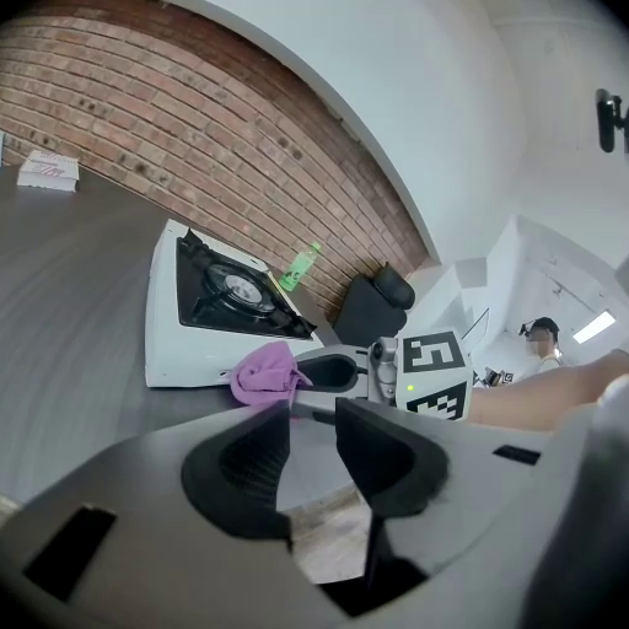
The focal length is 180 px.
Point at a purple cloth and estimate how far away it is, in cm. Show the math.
Position in the image: (265, 376)
Edge pixels: (237, 399), (295, 362)
Apparent span = √((295 - 237)² + (399 - 362)²) = 69 px
True span ≈ 7.0 cm
Depth = focal length · true span / apparent span = 180 · 7.0 / 69 = 18.3 cm
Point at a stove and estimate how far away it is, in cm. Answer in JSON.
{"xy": [216, 305], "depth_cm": 21.2}
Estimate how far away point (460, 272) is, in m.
1.11
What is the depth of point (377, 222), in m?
0.90
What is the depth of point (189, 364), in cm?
14.4
